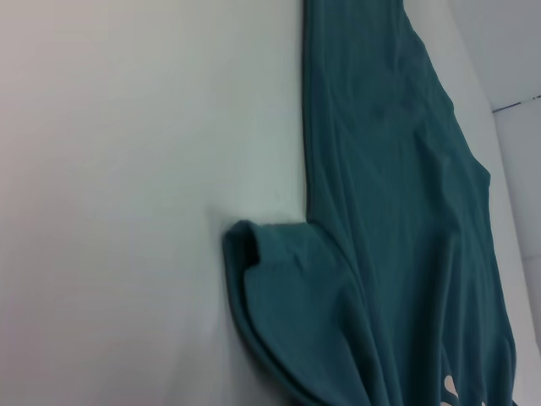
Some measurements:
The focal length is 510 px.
Operator: Out of the spot at pixel x=131, y=67 and the spot at pixel x=21, y=303, which one is the farther away? Answer in a sentence.
Robot: The spot at pixel x=131, y=67 is the more distant one.
Operator: how far away is the spot at pixel x=92, y=331 from the camera in this shot
No need to be exact. Tell me briefly.
Robot: About 146 millimeters.
Operator: Can you tell how far the spot at pixel x=145, y=309 is from the camera? No need to be exact. Tell me briefly.
Robot: 164 millimeters or so.
Operator: How far into the scene is the spot at pixel x=401, y=158, counting from the camera? No need to be exact. Tell me briefly.
Robot: Roughly 460 millimeters.
Operator: Do you think the spot at pixel x=57, y=32 or the spot at pixel x=142, y=18 is closer to the camera? Answer in a sentence.
Robot: The spot at pixel x=57, y=32 is the nearer one.
Operator: Tell me the distance between the spot at pixel x=145, y=309 and the spot at pixel x=131, y=67. No need to be exact. Tell me briefly.
Robot: Estimated: 87 millimeters.
